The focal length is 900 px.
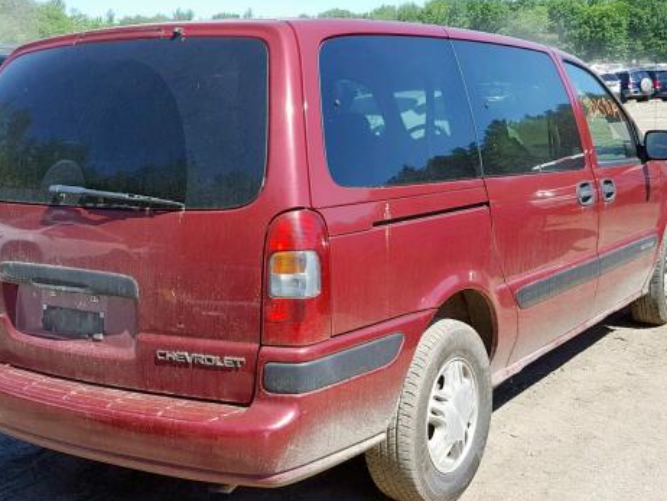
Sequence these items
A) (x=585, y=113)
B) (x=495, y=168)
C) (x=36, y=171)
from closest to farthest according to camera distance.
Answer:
1. (x=36, y=171)
2. (x=495, y=168)
3. (x=585, y=113)

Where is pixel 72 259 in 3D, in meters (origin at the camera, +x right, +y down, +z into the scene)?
(-0.95, 0.03, 3.28)

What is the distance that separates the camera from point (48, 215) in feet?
11.0

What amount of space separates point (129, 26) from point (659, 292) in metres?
4.32

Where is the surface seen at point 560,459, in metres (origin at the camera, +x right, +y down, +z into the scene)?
(1.05, 0.96, 4.18)

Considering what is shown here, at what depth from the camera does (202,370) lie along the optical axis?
119 inches

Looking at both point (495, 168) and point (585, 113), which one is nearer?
point (495, 168)

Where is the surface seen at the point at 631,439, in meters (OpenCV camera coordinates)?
(1.45, 0.92, 4.42)

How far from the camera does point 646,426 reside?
460 cm

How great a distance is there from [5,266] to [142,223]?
70 centimetres

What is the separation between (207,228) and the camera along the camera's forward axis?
3.02 meters

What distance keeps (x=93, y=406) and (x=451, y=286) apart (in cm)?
145

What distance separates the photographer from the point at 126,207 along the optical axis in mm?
3184

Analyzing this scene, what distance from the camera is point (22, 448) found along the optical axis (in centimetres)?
437

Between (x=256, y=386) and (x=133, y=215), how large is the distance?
0.75 metres

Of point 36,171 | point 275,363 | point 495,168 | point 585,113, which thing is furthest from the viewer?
point 585,113

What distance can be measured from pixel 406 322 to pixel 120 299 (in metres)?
1.05

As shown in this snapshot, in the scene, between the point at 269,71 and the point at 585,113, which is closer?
the point at 269,71

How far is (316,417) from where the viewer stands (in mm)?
3003

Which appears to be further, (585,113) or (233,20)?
(585,113)

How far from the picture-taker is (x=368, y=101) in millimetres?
3418

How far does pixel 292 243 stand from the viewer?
2.94 m

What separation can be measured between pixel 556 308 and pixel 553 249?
31 centimetres
